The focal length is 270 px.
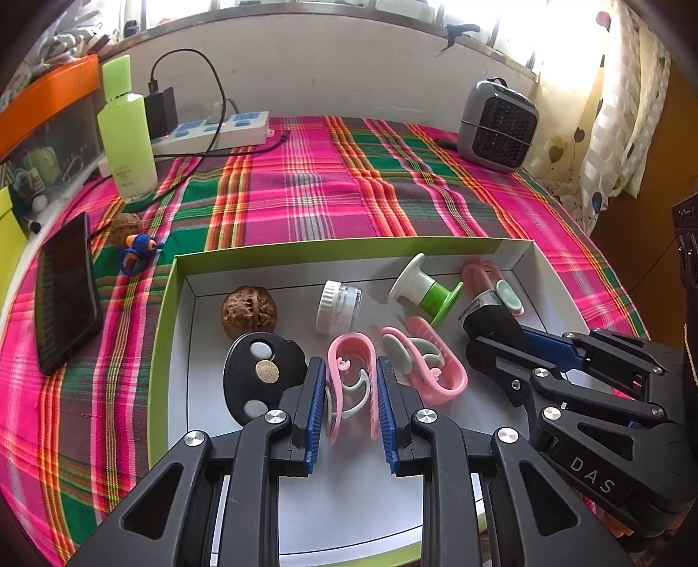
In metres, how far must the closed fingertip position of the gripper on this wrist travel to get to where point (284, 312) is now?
0.047

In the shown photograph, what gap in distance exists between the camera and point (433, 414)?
78 mm

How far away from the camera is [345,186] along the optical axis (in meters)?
0.227

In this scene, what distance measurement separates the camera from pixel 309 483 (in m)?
0.097

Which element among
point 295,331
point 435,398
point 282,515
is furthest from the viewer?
point 295,331

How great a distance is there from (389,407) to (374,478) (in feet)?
0.159

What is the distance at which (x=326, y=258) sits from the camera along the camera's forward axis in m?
0.144

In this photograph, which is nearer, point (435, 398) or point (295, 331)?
point (435, 398)

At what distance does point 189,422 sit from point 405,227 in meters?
0.198

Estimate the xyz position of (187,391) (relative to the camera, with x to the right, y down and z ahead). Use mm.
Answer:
(-81, 48, 112)

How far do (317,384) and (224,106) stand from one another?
0.325 metres

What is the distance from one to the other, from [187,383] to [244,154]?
24.2cm

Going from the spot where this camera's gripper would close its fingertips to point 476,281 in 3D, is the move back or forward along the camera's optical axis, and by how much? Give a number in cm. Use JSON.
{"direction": "forward", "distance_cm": 3.4}

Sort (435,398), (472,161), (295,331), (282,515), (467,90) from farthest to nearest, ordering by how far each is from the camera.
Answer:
(467,90), (472,161), (295,331), (435,398), (282,515)

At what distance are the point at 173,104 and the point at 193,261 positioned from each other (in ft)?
1.008

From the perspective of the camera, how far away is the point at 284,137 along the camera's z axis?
29.2 cm

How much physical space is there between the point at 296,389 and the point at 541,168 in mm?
737

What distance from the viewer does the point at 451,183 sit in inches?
10.54

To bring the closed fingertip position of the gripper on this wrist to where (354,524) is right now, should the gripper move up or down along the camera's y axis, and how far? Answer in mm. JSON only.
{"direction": "down", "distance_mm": 66}

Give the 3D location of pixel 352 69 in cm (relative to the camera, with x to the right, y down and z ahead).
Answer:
(0.7, -41.7, 36.3)

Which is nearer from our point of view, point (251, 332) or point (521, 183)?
point (251, 332)

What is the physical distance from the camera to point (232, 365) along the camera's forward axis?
0.327 feet

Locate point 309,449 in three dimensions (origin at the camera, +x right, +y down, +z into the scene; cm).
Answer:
(-1.2, 4.5, 7.0)

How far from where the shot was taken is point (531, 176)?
0.375 meters

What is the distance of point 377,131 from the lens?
1.139 ft

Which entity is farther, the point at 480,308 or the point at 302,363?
the point at 480,308

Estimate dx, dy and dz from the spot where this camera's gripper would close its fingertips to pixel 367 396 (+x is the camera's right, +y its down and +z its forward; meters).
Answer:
(0.008, 0.008, -0.021)
